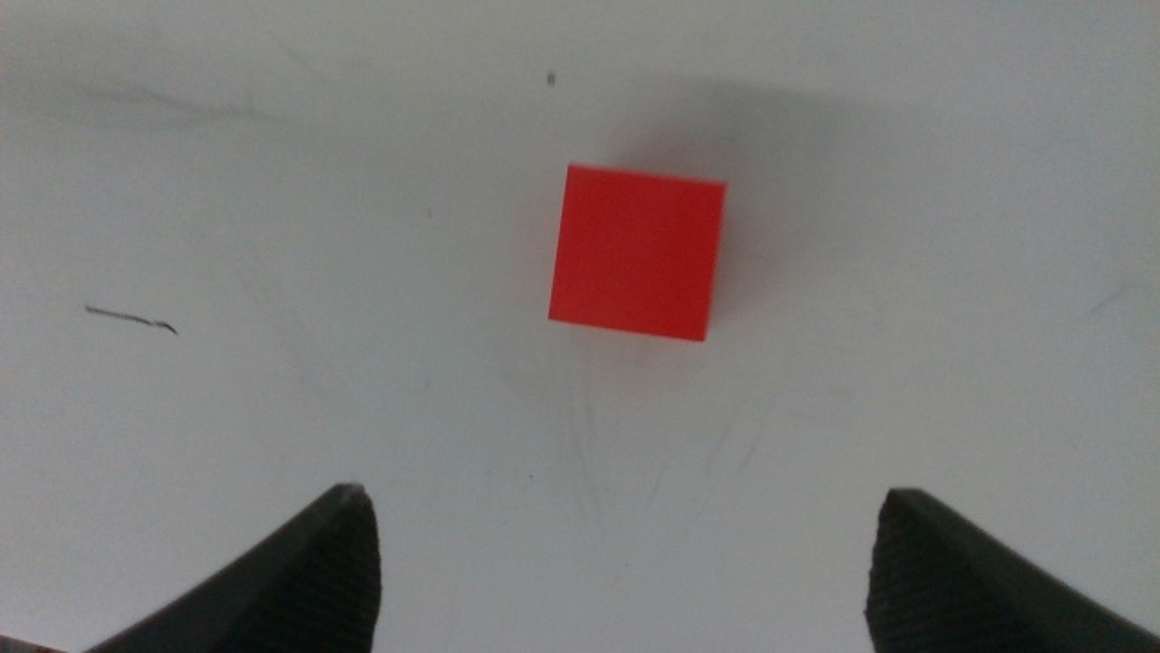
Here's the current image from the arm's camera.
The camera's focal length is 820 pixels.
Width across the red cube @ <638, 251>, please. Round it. 5 cm.
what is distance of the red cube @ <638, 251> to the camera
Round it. 25 cm.
